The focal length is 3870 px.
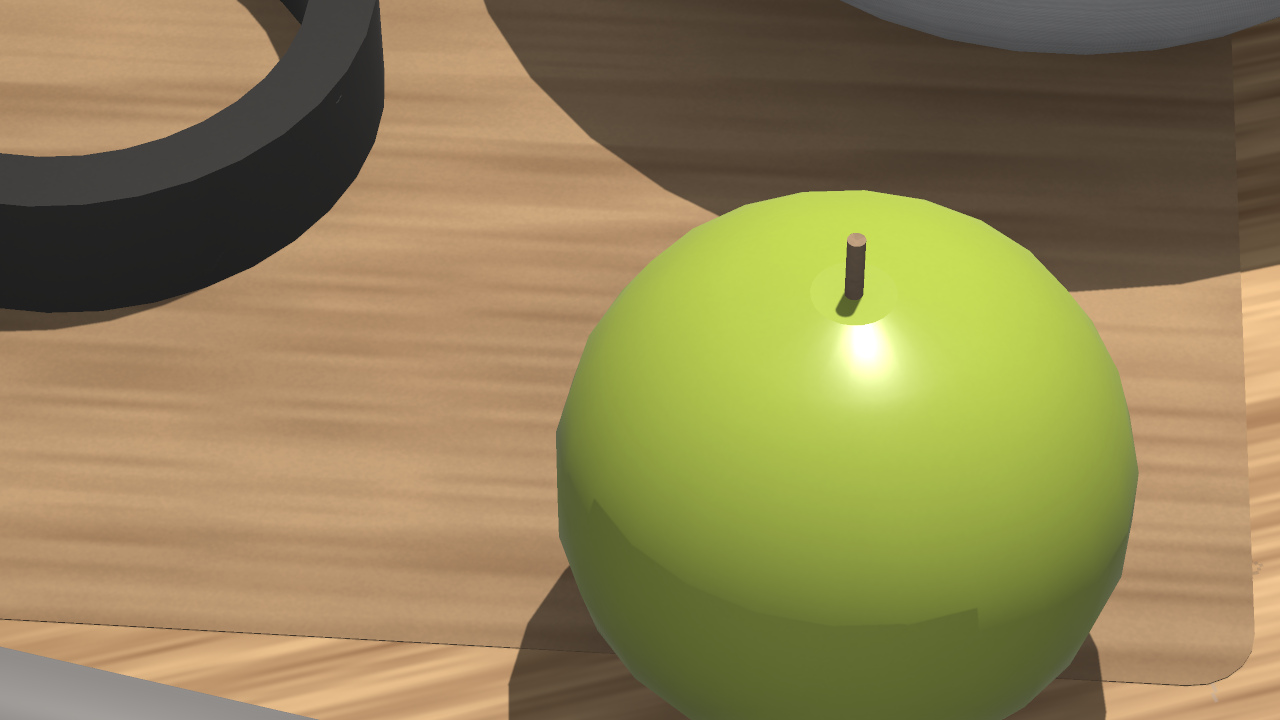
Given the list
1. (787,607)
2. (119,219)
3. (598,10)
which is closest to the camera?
(787,607)

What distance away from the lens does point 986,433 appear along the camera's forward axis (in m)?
0.503

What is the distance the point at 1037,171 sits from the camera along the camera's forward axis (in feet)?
2.069

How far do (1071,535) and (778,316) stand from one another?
0.159 feet

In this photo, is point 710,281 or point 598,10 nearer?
point 710,281

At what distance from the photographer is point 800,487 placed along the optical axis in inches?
19.68

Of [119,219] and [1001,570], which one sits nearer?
[1001,570]

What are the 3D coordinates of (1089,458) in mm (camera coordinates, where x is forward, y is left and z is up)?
(514, -60, -13)

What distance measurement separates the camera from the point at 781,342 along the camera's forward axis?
50.7cm

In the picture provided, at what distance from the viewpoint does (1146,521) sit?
58.1 centimetres

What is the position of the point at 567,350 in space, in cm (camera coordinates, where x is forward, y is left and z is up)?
(60.5, 1.1, 0.1)

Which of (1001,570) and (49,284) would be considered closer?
(1001,570)

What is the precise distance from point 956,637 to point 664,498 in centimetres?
4.2

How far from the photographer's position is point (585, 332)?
1.993 feet

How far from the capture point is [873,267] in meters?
0.514

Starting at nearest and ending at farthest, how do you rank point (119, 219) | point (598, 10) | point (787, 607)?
1. point (787, 607)
2. point (119, 219)
3. point (598, 10)

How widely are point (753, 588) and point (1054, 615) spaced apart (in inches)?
1.65

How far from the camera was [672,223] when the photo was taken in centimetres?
62.3

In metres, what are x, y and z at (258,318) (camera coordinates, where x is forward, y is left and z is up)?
(0.610, 0.060, 0.007)

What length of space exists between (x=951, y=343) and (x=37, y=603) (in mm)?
150

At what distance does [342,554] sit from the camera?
1.895 feet

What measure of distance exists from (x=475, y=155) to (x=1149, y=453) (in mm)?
123
